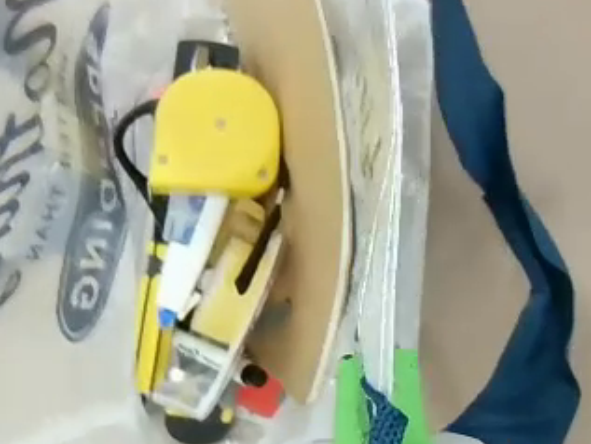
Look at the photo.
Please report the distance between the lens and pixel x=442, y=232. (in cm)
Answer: 35.1 centimeters
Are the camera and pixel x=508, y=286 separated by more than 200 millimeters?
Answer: yes
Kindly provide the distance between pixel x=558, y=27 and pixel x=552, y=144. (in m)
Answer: 0.071 meters
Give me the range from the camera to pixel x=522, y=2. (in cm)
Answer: 37.2 centimeters
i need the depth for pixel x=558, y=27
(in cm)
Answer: 36.2 centimeters
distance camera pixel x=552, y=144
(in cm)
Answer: 35.2 centimeters
